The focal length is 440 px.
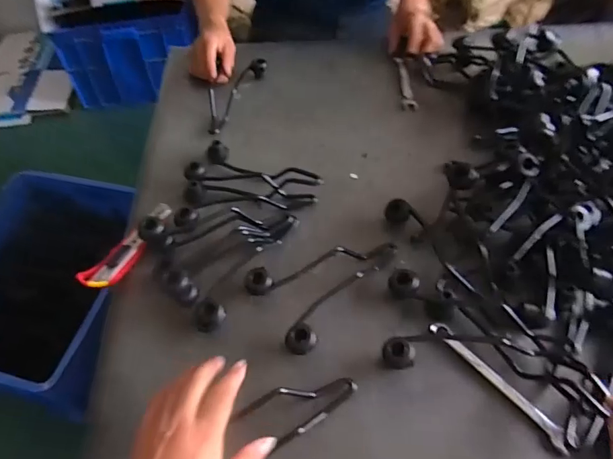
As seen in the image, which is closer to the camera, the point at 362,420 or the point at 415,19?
the point at 362,420

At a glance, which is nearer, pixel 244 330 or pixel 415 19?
pixel 244 330

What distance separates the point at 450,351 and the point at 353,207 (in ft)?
0.77

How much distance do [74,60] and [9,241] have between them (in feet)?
3.04

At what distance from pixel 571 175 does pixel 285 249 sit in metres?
0.35

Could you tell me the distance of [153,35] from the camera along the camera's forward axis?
1.66 metres

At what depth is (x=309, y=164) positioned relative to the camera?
691mm

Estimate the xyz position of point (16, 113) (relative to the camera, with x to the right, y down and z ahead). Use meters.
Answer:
(-1.303, -0.522, 1.870)

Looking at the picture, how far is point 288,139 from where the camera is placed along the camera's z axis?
2.365 feet

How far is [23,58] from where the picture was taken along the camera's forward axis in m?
1.98

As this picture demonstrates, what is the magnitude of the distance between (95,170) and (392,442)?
7.013 ft

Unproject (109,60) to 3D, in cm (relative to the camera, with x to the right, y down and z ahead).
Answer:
(-79.6, -68.4, 171.6)

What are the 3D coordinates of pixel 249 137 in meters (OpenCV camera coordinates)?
(-0.095, -0.152, 0.720)

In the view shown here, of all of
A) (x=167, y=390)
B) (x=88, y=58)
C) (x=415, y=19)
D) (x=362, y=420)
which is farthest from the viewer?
(x=88, y=58)

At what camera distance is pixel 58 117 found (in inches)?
78.42

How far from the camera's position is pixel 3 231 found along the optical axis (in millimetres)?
1121

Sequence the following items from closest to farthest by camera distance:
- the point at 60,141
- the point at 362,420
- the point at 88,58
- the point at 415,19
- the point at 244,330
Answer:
1. the point at 362,420
2. the point at 244,330
3. the point at 415,19
4. the point at 88,58
5. the point at 60,141

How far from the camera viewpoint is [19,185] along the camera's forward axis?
1160mm

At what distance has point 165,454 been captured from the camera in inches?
13.89

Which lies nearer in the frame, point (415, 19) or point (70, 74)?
point (415, 19)

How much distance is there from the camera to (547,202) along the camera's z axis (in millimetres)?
558

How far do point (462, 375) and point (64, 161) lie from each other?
2.11m

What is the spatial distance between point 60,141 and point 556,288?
2140mm
